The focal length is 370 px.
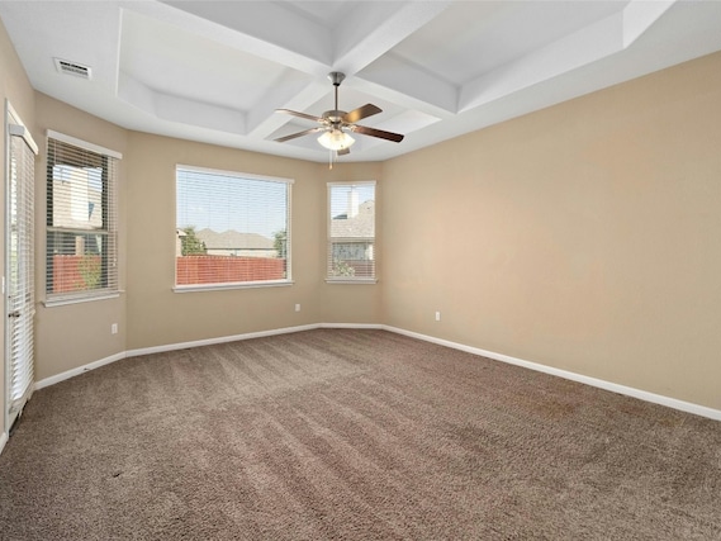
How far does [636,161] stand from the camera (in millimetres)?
3195

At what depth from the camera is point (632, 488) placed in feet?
6.56

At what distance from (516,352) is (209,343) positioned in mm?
4026

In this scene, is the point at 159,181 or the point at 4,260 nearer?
the point at 4,260

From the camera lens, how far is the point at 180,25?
2.57 meters

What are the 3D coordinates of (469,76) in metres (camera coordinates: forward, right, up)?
(3.75, 1.13, 2.00)

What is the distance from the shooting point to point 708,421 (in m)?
2.77

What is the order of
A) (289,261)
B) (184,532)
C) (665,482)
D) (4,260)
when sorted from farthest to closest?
1. (289,261)
2. (4,260)
3. (665,482)
4. (184,532)

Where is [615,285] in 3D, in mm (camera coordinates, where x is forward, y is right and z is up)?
(3365, 2385, -142)

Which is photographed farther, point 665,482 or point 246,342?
point 246,342

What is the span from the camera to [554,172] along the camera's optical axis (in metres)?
3.83

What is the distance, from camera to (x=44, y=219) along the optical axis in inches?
144

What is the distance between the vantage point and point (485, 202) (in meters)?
4.51

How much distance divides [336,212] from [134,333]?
3.37 metres

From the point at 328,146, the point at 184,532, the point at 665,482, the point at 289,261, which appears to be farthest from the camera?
the point at 289,261

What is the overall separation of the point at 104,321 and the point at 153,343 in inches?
27.3

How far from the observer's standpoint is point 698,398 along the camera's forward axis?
289 centimetres

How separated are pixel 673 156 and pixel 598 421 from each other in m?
2.26

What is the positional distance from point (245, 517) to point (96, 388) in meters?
2.60

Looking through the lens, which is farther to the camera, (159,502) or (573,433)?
(573,433)

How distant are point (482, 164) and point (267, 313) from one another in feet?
12.3

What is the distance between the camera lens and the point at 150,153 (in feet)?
15.4

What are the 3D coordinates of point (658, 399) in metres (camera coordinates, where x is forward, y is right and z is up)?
(3.10, 2.58, -1.12)
